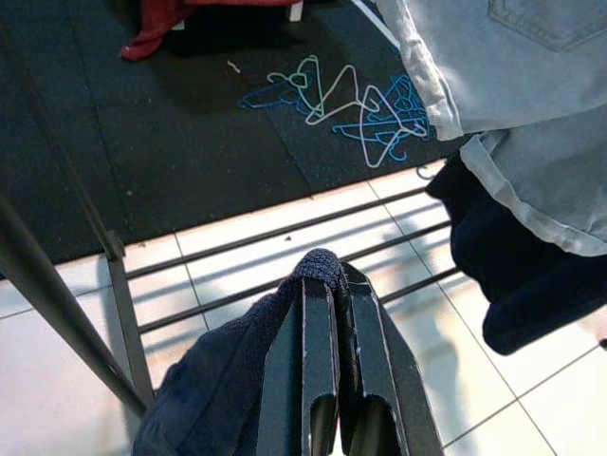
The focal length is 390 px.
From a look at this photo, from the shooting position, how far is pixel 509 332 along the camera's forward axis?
53.6 centimetres

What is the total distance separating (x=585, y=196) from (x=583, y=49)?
0.408ft

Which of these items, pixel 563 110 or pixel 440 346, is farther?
pixel 440 346

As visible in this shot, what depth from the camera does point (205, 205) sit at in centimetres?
93.9

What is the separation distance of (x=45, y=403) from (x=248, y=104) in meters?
0.89

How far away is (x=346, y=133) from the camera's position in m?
1.19

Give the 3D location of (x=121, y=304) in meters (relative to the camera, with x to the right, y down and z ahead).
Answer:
(-0.321, 0.137, 0.654)

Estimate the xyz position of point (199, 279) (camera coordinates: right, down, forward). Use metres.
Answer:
(-0.238, 0.120, 0.832)

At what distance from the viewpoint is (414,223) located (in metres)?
1.07

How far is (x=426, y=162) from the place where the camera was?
1203mm

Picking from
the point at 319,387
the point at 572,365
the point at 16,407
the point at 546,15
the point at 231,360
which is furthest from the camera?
the point at 572,365

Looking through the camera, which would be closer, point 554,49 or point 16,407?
point 554,49

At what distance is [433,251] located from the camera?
3.335 ft

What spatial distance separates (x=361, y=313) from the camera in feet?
0.27

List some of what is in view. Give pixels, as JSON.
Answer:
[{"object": "black mat", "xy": [190, 124]}]

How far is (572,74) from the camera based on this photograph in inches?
10.82

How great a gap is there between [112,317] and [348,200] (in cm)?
63.2

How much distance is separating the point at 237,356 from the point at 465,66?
0.912ft
